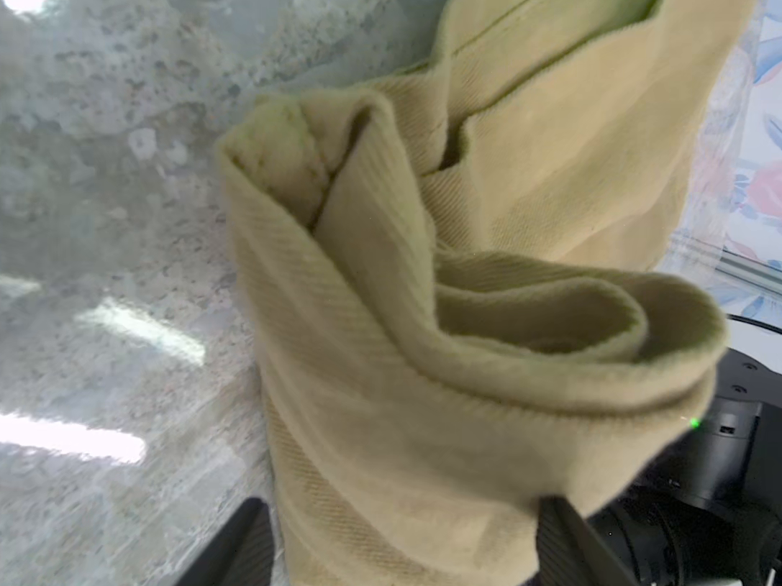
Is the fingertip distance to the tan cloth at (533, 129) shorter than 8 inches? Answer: Yes.
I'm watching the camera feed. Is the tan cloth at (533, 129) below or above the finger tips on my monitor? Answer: Above.
